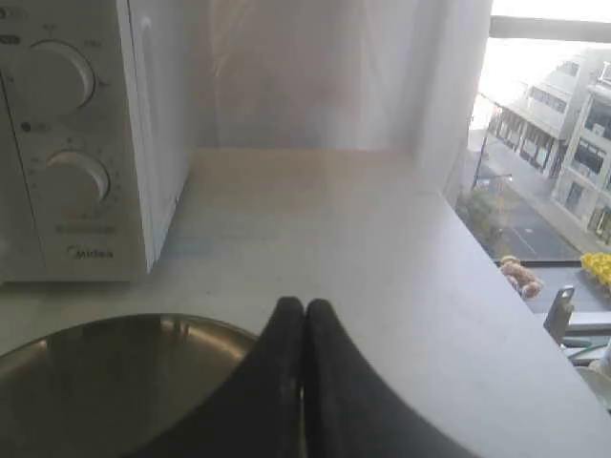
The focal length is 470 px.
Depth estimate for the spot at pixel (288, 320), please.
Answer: Around 10.3 cm.
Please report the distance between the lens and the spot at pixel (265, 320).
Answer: Around 37.8 cm.
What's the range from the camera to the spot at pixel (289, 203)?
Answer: Around 56.9 cm.
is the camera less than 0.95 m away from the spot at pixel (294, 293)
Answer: Yes.
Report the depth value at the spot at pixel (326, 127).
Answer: Around 77.2 cm.
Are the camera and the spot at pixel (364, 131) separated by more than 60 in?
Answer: No.
